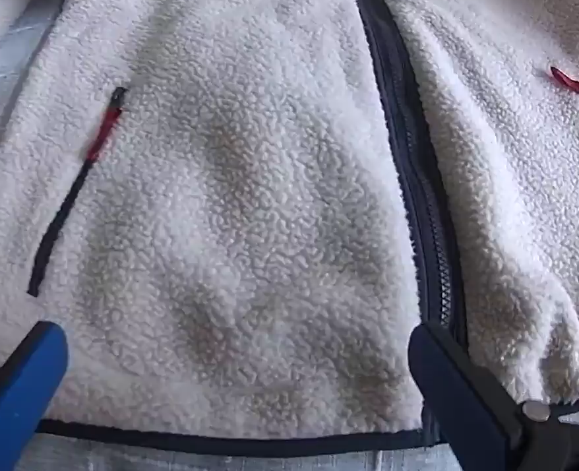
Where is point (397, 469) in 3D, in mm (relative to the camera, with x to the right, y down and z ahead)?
(49, 100, 151)

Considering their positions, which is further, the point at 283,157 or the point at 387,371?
the point at 283,157

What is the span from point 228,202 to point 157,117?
0.239ft

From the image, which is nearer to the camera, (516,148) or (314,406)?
(314,406)

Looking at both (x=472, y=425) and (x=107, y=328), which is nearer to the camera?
(x=472, y=425)

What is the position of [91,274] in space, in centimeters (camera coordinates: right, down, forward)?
(-9.2, 1.9, 17.4)

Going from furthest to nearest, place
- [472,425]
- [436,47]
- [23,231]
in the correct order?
[436,47], [23,231], [472,425]

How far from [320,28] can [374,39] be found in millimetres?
37

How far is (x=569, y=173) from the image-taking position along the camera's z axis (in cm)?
21.2

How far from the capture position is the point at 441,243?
0.189m

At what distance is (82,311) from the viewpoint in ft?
0.547

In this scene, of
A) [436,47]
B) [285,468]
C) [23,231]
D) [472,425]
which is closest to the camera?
[472,425]

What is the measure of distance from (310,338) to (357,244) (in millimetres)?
46

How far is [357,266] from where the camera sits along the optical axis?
0.175 metres

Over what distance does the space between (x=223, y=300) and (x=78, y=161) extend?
0.119 metres

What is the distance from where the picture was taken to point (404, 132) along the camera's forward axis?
21.9cm

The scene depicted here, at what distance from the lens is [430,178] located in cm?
20.6

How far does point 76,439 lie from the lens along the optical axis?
5.96 inches

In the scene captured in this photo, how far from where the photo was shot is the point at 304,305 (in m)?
0.169

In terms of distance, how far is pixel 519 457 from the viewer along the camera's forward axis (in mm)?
61

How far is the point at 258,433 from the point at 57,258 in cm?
12.6

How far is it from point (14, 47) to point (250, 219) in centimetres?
28.9

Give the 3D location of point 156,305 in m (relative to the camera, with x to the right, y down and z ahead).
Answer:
(-0.057, 0.031, 0.169)
